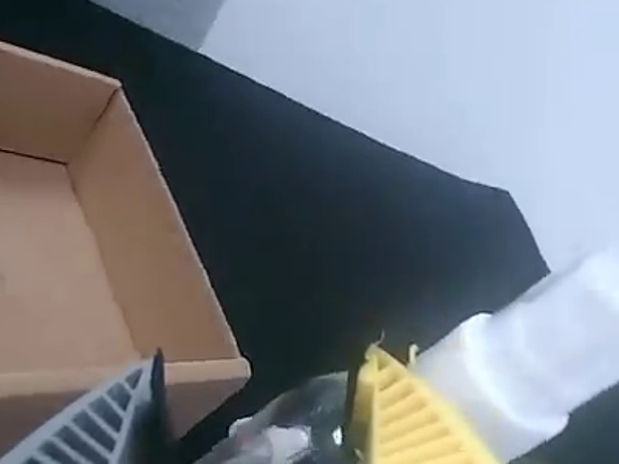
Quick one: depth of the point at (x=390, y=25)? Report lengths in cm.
90.9

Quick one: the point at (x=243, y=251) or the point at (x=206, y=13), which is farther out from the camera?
point at (x=206, y=13)

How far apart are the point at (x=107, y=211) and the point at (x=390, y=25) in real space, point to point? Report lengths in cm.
67.4

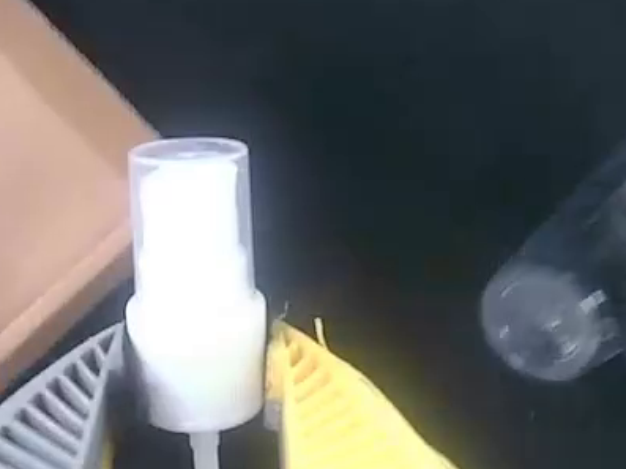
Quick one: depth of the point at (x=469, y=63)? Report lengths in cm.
36.5

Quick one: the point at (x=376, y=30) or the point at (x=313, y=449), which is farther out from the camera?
point at (x=376, y=30)

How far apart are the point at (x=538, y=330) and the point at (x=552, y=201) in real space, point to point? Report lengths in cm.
13.8

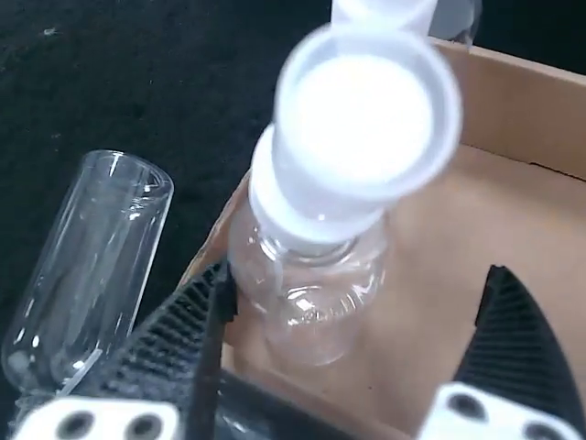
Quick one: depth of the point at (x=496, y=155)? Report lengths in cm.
21.6

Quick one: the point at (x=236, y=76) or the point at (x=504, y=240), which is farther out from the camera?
point at (x=236, y=76)

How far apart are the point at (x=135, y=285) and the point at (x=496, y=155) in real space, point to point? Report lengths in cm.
18.9

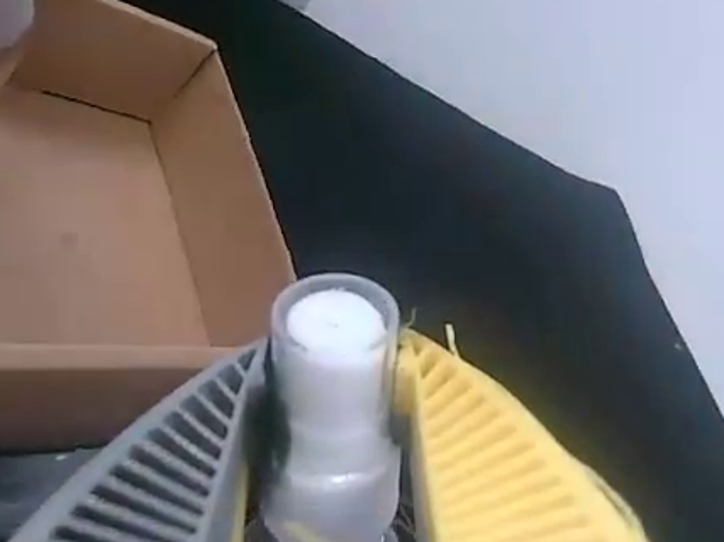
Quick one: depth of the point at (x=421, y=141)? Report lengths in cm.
53.0

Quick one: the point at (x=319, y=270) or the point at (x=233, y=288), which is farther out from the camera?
point at (x=319, y=270)

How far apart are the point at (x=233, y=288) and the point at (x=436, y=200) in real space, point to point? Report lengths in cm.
22.7

